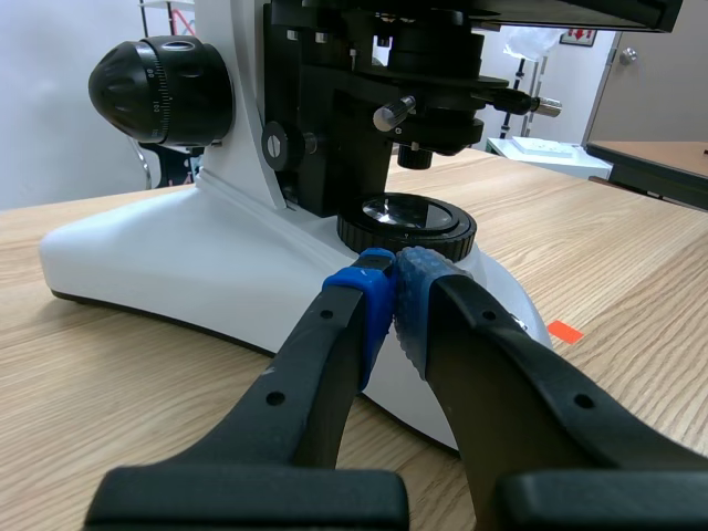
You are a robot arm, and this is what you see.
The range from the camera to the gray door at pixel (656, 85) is 214.2 centimeters.
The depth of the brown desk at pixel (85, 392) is 20.1 centimeters.
